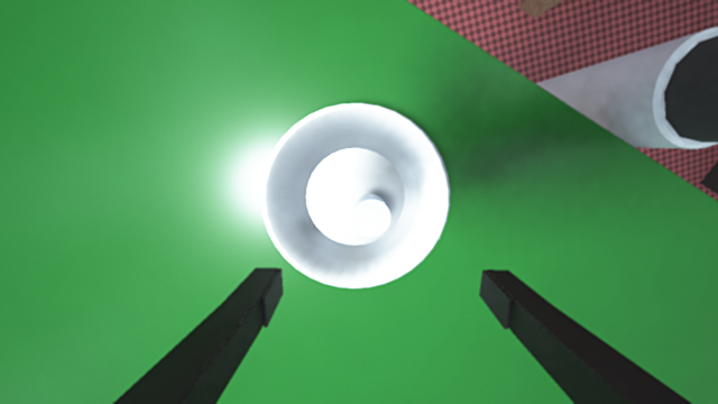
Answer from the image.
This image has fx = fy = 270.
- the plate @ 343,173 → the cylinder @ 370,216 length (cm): 4
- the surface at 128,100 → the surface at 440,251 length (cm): 29
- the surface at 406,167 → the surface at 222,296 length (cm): 21
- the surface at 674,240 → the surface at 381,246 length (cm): 28
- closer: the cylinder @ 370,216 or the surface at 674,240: cylinder @ 370,216
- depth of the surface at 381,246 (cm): 24
